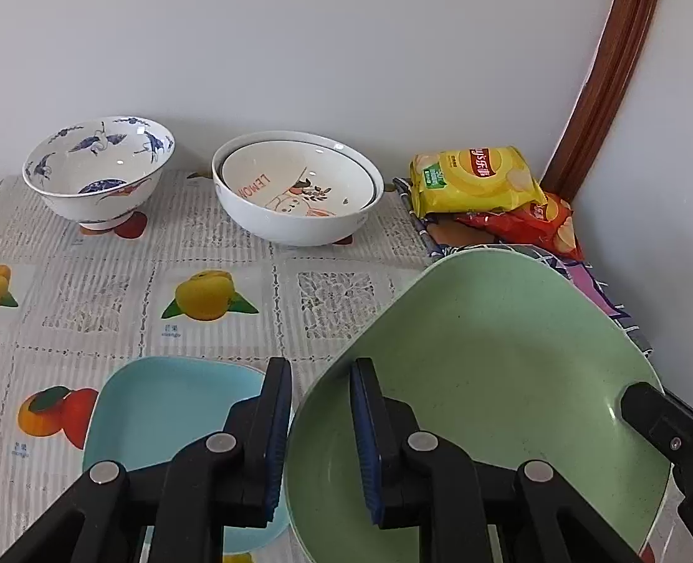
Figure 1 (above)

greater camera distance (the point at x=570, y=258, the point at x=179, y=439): The point at x=570, y=258.
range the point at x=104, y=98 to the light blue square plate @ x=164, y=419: 413 mm.
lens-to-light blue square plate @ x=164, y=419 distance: 248 mm.
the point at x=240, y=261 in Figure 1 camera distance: 392 mm.
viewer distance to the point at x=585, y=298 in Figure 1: 143 mm.
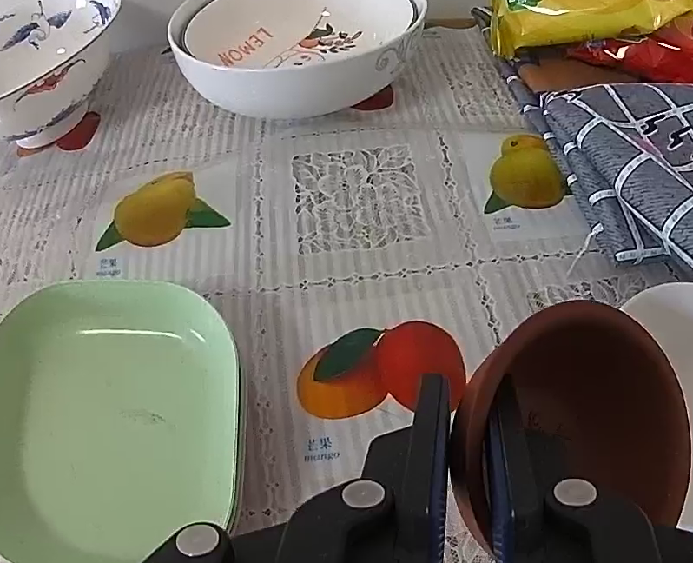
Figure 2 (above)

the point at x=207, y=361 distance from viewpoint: 253 mm.
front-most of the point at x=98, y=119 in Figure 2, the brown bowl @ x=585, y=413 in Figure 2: The brown bowl @ x=585, y=413 in Figure 2.
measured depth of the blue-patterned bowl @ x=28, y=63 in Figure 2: 417 mm.
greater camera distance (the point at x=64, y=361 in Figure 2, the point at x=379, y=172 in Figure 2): The point at x=379, y=172 in Figure 2.
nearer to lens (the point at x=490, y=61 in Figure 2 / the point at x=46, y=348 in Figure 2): The point at x=46, y=348 in Figure 2.
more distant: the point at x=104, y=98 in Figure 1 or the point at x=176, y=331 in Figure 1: The point at x=104, y=98 in Figure 1.
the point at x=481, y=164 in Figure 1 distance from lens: 493 mm.
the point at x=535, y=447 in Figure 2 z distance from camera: 89 mm.
